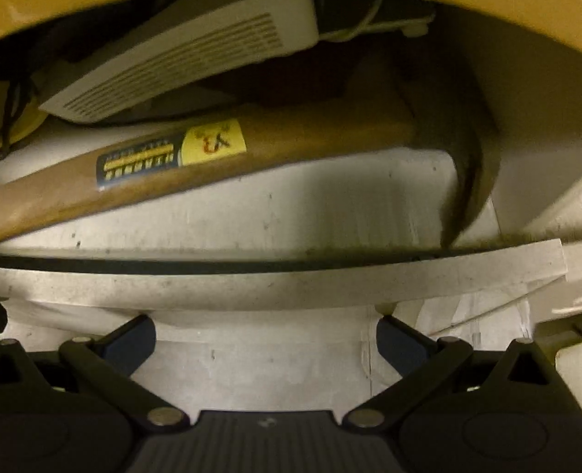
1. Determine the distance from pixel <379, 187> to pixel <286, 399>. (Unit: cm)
roughly 13.9 cm
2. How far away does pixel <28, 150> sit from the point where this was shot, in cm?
roughly 13.5 cm
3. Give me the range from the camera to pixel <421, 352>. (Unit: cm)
roughly 9.9 cm
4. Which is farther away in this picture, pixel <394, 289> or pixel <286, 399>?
pixel <286, 399>
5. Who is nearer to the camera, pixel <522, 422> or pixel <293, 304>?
pixel <522, 422>
